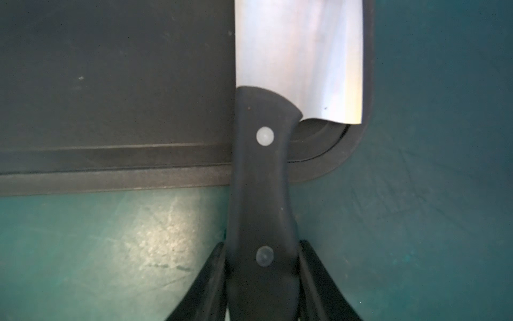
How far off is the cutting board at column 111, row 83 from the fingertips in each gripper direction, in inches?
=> 2.9 to the left / 3.1 up / 1.3 forward
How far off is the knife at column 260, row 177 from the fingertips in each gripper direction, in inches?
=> 0.1 to the right / 1.6 up / 0.4 forward
